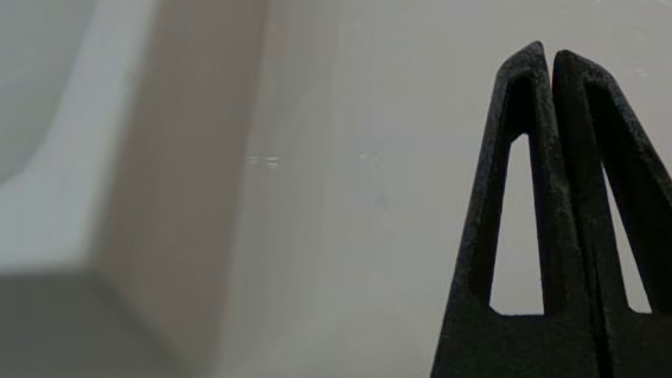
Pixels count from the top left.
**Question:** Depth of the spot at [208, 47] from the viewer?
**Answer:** about 20.7 cm

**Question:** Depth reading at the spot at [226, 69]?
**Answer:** about 21.9 cm

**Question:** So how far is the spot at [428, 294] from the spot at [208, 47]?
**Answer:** about 8.5 cm

